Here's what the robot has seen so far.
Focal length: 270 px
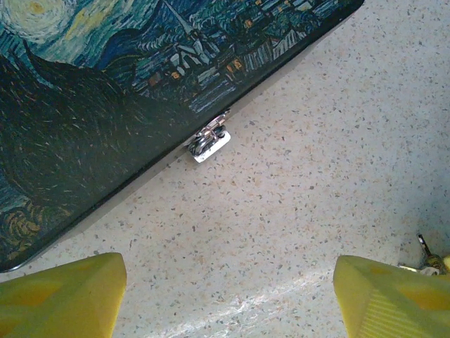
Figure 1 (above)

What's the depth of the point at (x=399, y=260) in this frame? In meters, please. roughly 0.24 m
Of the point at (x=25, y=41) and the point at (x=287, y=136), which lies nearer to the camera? the point at (x=25, y=41)
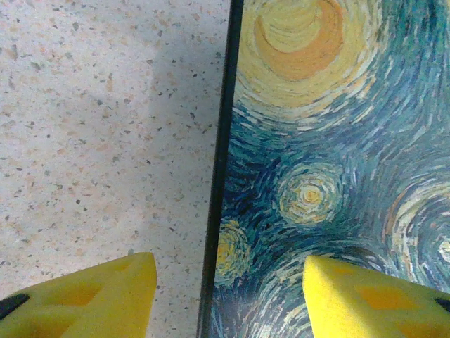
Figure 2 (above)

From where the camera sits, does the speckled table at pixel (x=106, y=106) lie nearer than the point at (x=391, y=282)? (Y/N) N
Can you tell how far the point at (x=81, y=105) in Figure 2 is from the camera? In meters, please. roughly 0.13 m
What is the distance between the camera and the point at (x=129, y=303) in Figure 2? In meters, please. roughly 0.07 m
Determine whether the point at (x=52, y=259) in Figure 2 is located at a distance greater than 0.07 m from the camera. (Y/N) Y
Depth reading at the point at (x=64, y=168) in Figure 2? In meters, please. roughly 0.14 m
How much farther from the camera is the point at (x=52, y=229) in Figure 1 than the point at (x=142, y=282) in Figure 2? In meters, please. 0.04 m
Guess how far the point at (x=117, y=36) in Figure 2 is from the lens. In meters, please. roughly 0.14 m
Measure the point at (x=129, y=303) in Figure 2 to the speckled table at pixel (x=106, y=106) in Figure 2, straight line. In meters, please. roughly 0.10 m
